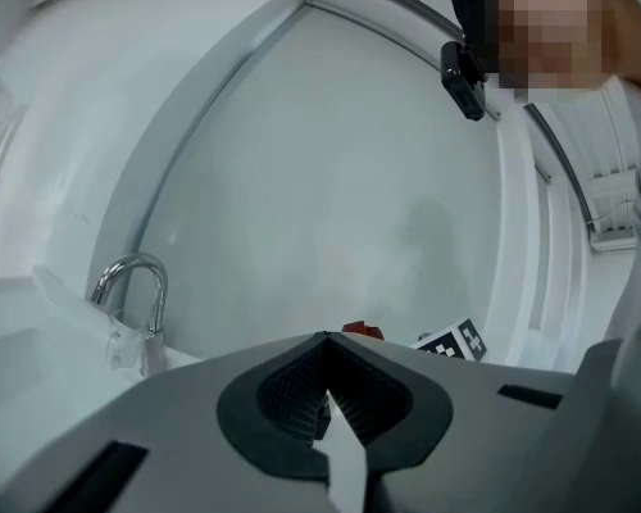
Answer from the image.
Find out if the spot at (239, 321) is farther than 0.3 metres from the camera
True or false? true
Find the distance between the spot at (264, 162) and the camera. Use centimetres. 58.4 centimetres
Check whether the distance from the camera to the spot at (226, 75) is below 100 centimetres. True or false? true
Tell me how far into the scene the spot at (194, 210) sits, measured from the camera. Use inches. 20.7 inches
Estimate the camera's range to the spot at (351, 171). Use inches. 26.0 inches
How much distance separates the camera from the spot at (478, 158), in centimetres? 88.6 centimetres
